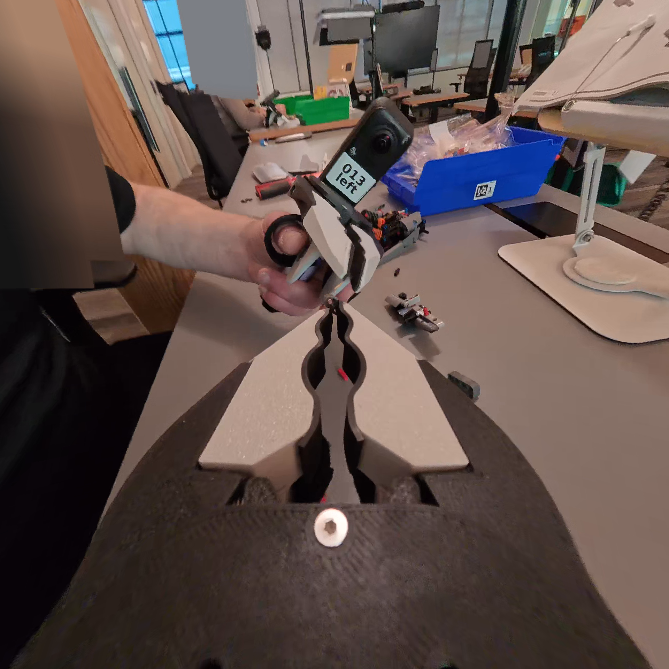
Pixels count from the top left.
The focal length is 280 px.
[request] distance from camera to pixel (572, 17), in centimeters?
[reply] 149.3 centimeters
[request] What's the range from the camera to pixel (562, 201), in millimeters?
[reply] 552 millimeters
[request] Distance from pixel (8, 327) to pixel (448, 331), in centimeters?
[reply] 39.7 centimeters
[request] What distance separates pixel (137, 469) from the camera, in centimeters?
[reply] 6.2 centimeters
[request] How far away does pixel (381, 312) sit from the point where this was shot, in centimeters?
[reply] 36.6 centimeters
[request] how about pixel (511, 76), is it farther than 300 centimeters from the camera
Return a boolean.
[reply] true
